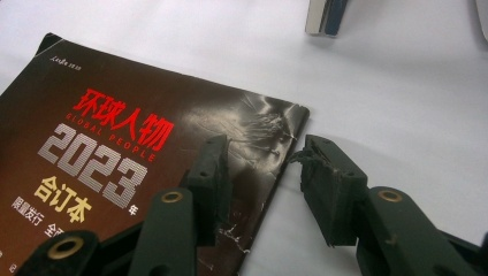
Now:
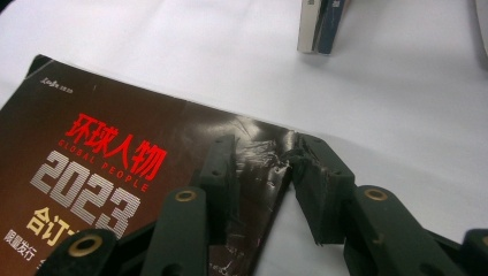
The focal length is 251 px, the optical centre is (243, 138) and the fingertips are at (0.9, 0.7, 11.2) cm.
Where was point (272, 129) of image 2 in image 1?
[278, 103]
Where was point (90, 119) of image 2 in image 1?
[97, 93]
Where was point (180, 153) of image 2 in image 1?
[186, 126]
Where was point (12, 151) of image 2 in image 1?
[18, 124]
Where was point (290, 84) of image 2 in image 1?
[298, 64]
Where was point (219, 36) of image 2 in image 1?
[227, 18]
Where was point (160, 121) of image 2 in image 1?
[167, 96]
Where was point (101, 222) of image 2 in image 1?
[109, 190]
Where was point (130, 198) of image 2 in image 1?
[137, 167]
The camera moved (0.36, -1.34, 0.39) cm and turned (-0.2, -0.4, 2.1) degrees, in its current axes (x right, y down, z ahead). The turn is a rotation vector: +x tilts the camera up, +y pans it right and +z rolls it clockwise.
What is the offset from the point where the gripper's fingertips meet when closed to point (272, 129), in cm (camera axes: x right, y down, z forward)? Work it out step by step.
Same point in image 1: (278, 103)
Lens distortion: small
Corrected for the turn = (278, 103) rotated by (0.2, 0.4, -2.1) degrees = (278, 101)
Shift in y = 101 - 129 = -28 px
Pixels from centre = 101 - 138 = -37 px
Depth = (focal length * move down - pixels from centre * move ahead) / shift = (251 * (-1.34) - (-37) * 0.39) / (-28) = (-336.34 - (-14.43)) / (-28) = -321.91 / (-28) = 11.5 cm
Right of the camera = (x - centre x) * depth / focal length = (272 - 243) * 11.5 / 251 = 1.3 cm
Down from the camera = (y - centre y) * depth / focal length = (129 - 138) * 11.5 / 251 = -0.4 cm
From the fingertips = (right, down, depth) - fingertips = (1.3, -0.4, 11.5) - (0.9, 0.7, 11.2) = (0.4, -1.1, 0.3) cm
Between the fingers? maybe
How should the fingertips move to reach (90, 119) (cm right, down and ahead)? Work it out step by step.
Same point in image 1: (97, 93)
Lens distortion: small
Corrected for the turn = (97, 93) rotated by (0.2, 0.4, -2.1) degrees = (98, 98)
Shift in y = 98 - 119 = -21 px
Pixels from centre = 98 - 138 = -40 px
Depth = (focal length * move down - pixels from centre * move ahead) / shift = (251 * (-1.34) - (-40) * 0.39) / (-21) = (-336.34 - (-15.6)) / (-21) = -320.74 / (-21) = 15.3 cm
Right of the camera = (x - centre x) * depth / focal length = (90 - 243) * 15.3 / 251 = -9.3 cm
Down from the camera = (y - centre y) * depth / focal length = (119 - 138) * 15.3 / 251 = -1.2 cm
From the fingertips = (right, down, depth) - fingertips = (-9.3, -1.2, 15.3) - (0.9, 0.7, 11.2) = (-10.2, -1.9, 4.1) cm
Between the fingers? no
